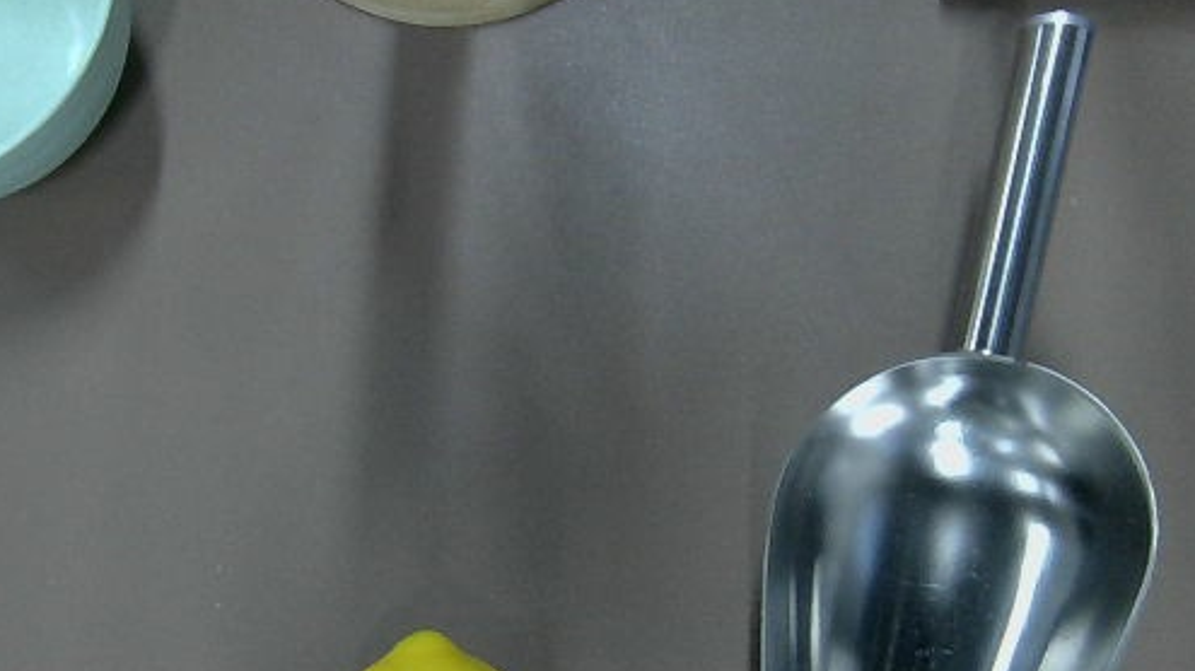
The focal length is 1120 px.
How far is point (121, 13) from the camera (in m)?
0.349
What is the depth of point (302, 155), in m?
0.377
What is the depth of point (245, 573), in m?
0.358
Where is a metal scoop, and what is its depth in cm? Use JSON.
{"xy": [959, 566], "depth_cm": 30.5}
